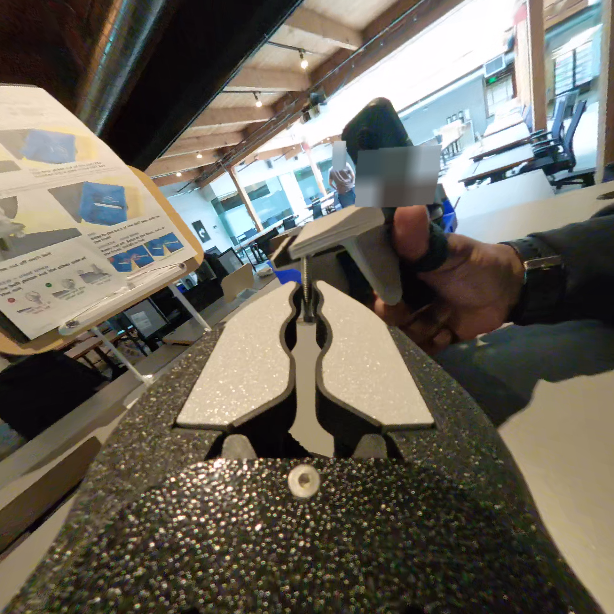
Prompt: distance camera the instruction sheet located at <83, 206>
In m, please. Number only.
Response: 0.428

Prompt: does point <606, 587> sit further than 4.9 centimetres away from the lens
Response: Yes

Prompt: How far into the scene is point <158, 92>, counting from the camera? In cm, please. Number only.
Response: 267.9

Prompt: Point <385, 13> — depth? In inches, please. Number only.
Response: 180.0

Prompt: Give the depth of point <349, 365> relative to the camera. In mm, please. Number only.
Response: 81

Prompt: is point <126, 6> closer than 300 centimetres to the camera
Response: Yes

